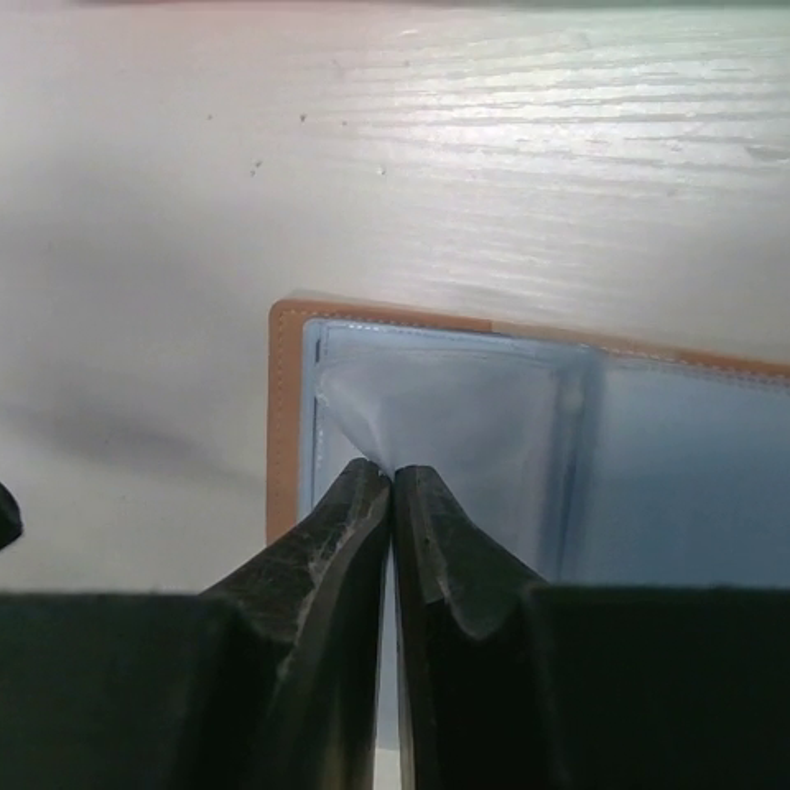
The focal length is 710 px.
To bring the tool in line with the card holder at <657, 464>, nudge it right.
